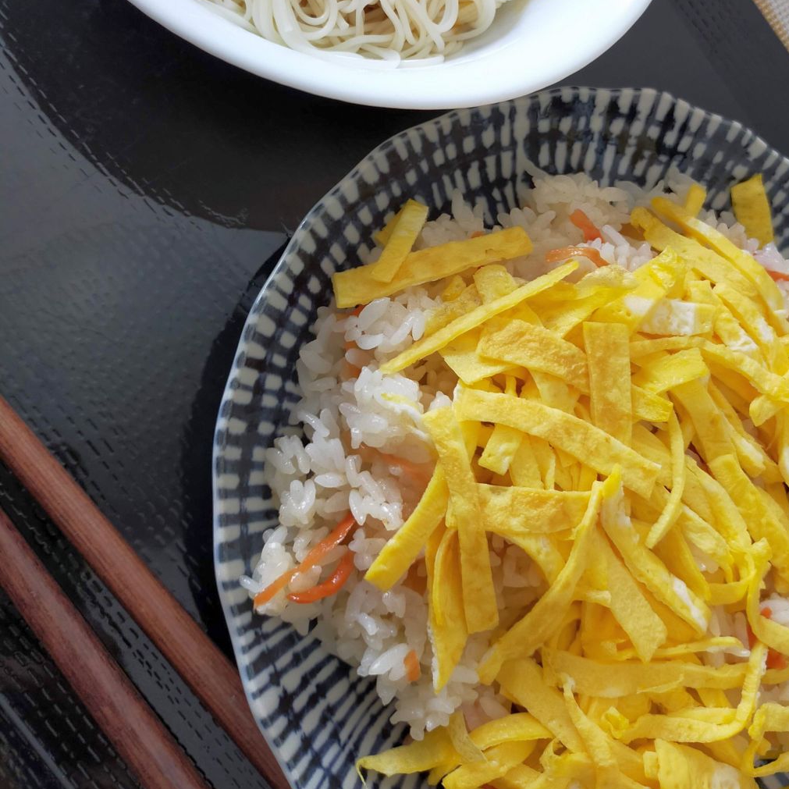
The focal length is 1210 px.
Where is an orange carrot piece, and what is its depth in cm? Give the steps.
Position in the image: (306, 561)
Opposite edges: (254, 605), (355, 521)
Span in the image = √((355 − 254)² + (605 − 521)²) = 131 px
Real span ≈ 2.5 cm
Distance = focal length × real span / span in the image = 1210 × 2.5 / 131 = 23.1 cm
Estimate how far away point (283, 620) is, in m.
0.222
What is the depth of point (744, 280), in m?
0.252
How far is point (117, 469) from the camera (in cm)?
23.4
